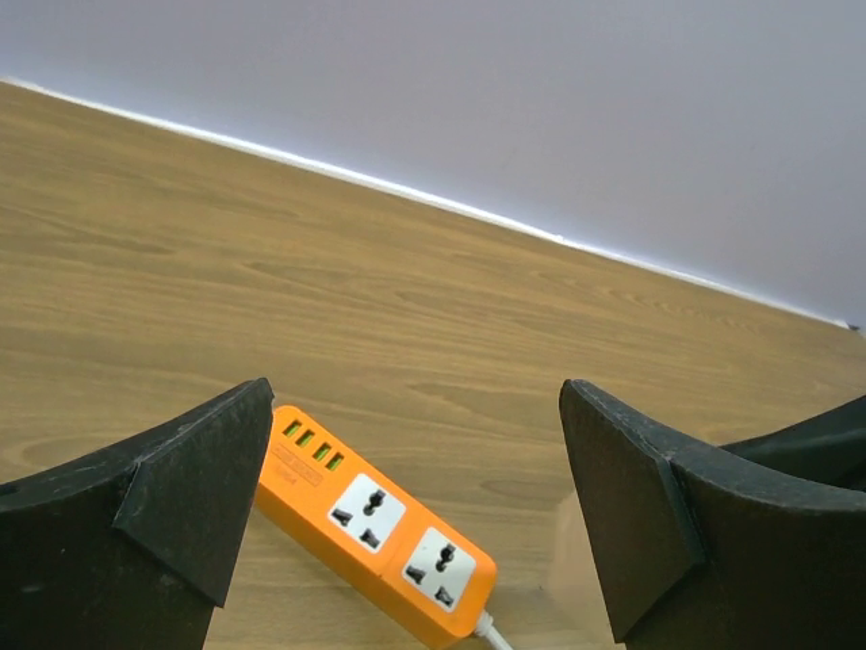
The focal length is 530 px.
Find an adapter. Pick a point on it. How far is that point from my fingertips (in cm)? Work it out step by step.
Where the fingertips would meet: pixel (415, 390), depth ≈ 14.9 cm
Adapter: pixel (347, 513), depth ≈ 28.4 cm
Forward = object depth − fingertip depth = 28.4 − 14.9 = 13.5 cm
Right of the fingertips ≈ -4.2 cm
Down from the fingertips ≈ 8.1 cm
Distance = √(forward² + right² + down²) = √(13.5² + (-4.2)² + 8.1²) = 16.3 cm
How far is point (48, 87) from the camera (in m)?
0.457
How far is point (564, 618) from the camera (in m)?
0.328
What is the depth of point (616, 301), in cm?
58.0
